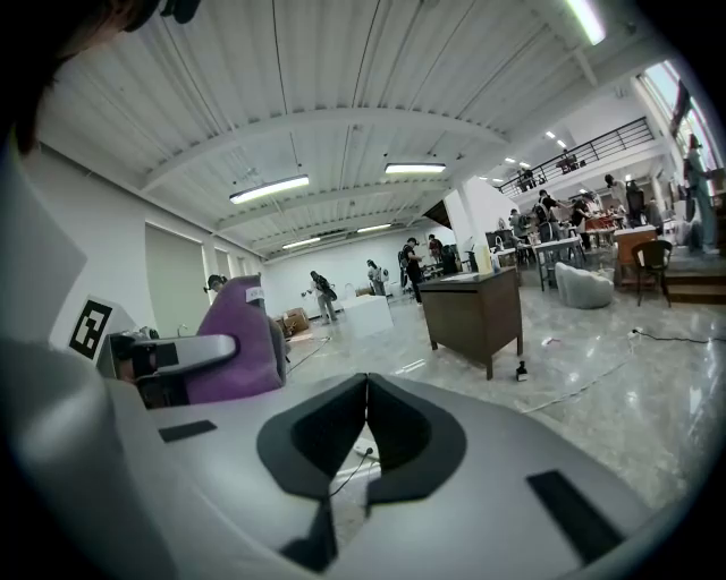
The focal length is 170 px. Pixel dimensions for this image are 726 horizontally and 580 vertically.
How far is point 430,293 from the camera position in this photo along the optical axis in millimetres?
1630

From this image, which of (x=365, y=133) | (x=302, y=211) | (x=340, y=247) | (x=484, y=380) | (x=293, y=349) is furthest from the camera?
(x=340, y=247)

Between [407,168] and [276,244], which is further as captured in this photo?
[276,244]

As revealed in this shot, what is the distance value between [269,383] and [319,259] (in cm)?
543.6

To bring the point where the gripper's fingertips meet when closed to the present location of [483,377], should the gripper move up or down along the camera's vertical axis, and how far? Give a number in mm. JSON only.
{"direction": "down", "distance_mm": 640}

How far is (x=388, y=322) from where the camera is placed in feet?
10.25

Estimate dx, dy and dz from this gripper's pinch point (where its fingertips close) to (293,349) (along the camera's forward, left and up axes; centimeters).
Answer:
(317.5, 150.0, -116.5)

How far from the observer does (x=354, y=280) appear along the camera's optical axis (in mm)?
5431

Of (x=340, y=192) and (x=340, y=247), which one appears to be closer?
(x=340, y=192)

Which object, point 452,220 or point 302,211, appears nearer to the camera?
point 302,211

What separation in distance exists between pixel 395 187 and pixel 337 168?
63.15 inches

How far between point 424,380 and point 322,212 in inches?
174.90

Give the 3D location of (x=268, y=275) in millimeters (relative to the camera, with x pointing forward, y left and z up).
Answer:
(5094, 3166, 473)

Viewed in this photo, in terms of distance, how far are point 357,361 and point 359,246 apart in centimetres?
409.7

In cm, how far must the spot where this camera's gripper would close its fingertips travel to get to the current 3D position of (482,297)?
122.0

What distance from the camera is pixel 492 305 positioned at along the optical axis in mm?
1062

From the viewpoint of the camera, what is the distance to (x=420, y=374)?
147.1 cm

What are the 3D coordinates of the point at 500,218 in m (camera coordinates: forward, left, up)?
(4.307, -4.174, 2.257)

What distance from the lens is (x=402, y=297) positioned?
581.5cm

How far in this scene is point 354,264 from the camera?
214.28 inches

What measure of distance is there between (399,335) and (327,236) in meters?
3.97

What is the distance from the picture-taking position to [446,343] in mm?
1551

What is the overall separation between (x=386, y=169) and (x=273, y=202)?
230.9 cm

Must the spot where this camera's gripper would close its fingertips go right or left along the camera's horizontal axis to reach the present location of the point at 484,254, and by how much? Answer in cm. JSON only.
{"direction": "right", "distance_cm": 87.6}

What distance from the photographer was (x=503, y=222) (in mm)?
4267

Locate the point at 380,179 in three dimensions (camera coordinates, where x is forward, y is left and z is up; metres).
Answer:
(3.378, -0.309, 2.437)

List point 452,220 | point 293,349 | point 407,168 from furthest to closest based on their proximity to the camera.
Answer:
point 452,220, point 293,349, point 407,168
